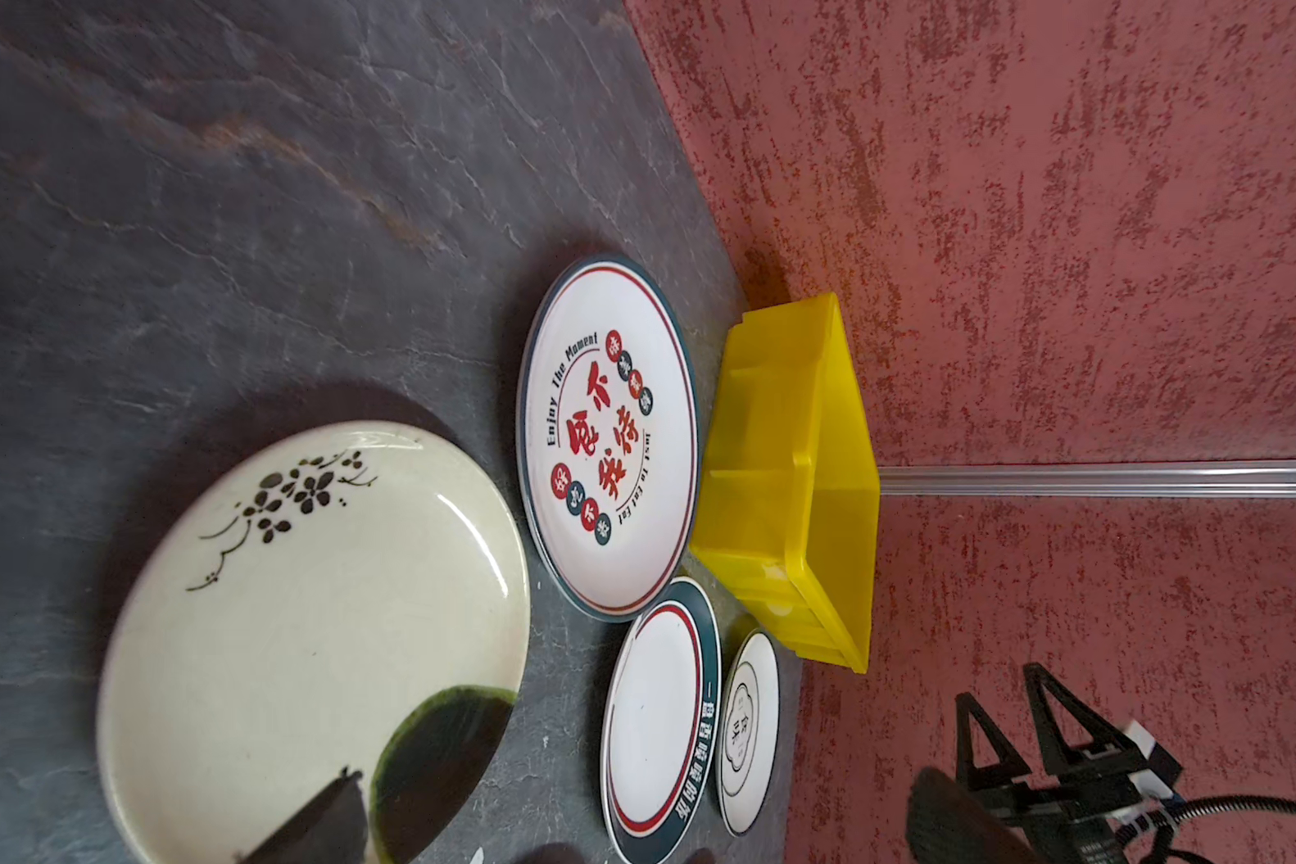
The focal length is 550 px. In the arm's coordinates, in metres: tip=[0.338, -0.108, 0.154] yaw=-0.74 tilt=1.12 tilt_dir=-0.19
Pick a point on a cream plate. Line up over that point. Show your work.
Cream plate: at (318, 643)
Going straight down, the gripper lands at: (212, 680)
Error right in the image: about 0.032 m
Error up in the image: about 0.004 m
Image right, in the arm's axes = (cos(yaw), sin(yaw)) = (cos(-0.74), sin(-0.74)) = (0.738, -0.674)
Image up, in the arm's axes = (-sin(yaw), cos(yaw)) = (0.674, 0.738)
Move = error right * image right + error up * image up = 0.032 * (0.738, -0.674) + 0.004 * (0.674, 0.738) = (0.026, -0.019) m
New position = tip + move = (0.338, -0.108) + (0.026, -0.019) = (0.364, -0.127) m
Length of the move = sqrt(0.026^2 + (-0.019)^2) = 0.032 m
Lined up before the move (within 0.02 m)? 0.032 >= 0.02, so no
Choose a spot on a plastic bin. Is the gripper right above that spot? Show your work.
Plastic bin: at (787, 499)
Going straight down, the gripper lands at: (212, 680)
Error right in the image: about 0.340 m
Error up in the image: about 0.050 m
Image right, in the arm's axes = (cos(yaw), sin(yaw)) = (cos(-0.74), sin(-0.74)) = (0.738, -0.674)
Image up, in the arm's axes = (-sin(yaw), cos(yaw)) = (0.674, 0.738)
Move = error right * image right + error up * image up = 0.340 * (0.738, -0.674) + 0.050 * (0.674, 0.738) = (0.285, -0.192) m
New position = tip + move = (0.338, -0.108) + (0.285, -0.192) = (0.623, -0.300) m
Length of the move = sqrt(0.285^2 + (-0.192)^2) = 0.344 m
Lined up (within 0.02 m)? 0.344 >= 0.02, so no
